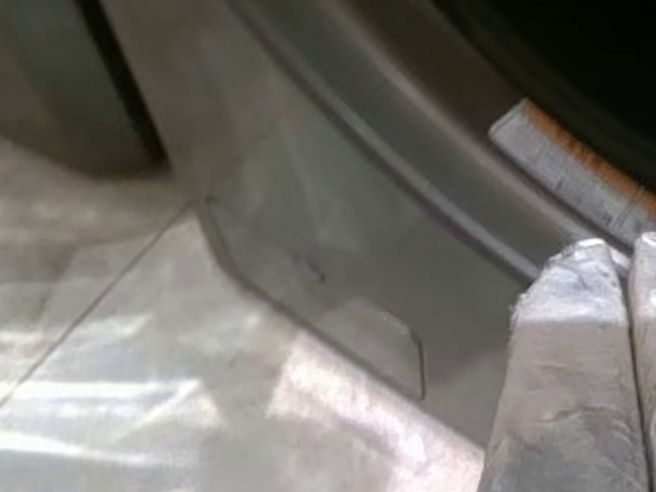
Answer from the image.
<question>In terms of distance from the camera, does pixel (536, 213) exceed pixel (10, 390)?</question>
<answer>no</answer>
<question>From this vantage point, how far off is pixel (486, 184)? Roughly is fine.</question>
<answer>47 centimeters</answer>
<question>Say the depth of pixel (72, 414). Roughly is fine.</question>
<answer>80 centimeters</answer>
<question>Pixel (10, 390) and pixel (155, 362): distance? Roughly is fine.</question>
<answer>10 centimeters</answer>
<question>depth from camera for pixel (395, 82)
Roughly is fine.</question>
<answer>47 centimeters</answer>
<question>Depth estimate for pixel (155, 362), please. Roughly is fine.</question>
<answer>81 centimeters</answer>
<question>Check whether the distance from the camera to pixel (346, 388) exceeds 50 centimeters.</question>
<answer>yes</answer>
